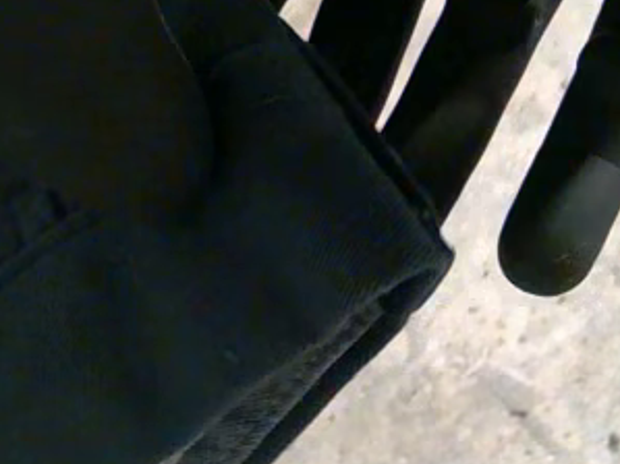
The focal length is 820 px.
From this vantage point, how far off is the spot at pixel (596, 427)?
I'd estimate 536 millimeters.
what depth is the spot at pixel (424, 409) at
Maybe 539 millimeters.
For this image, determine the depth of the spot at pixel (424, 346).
About 552 millimeters from the camera.
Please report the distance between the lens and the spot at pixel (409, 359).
549 millimeters.
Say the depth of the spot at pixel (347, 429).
534 millimeters from the camera.
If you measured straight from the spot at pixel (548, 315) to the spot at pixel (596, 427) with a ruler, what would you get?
Roughly 80 millimeters.
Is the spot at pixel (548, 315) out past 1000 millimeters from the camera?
no
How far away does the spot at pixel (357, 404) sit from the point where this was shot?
The camera is 539 millimeters from the spot at pixel (357, 404).
